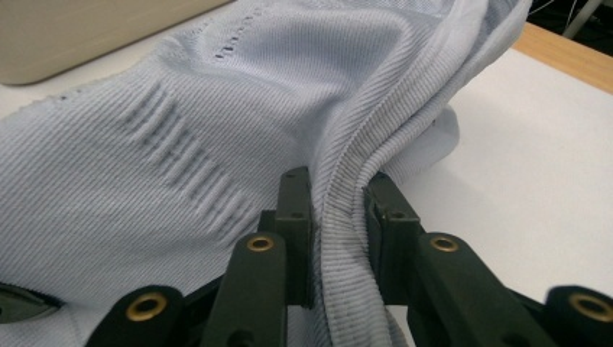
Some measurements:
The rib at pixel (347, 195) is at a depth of 3.5 inches.
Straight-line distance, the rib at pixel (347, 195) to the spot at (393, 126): 0.9 inches.
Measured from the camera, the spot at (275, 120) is 3.6 inches away.
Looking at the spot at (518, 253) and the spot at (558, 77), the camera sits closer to the spot at (518, 253).
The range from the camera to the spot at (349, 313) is 2.8 inches.
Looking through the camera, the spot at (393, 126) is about 3.5 inches away.
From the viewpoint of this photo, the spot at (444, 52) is 3.5 inches away.
